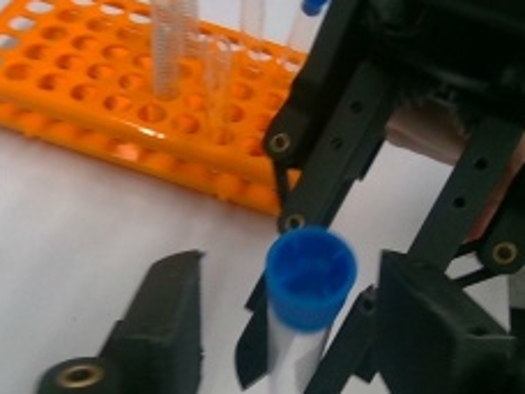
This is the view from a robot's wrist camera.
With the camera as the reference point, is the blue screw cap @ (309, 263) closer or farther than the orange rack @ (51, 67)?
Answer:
Closer.
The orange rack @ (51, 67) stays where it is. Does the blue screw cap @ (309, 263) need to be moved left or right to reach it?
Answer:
Left.
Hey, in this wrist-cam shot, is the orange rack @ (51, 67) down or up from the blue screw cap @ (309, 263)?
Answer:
Up.
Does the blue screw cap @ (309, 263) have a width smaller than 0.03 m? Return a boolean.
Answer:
True
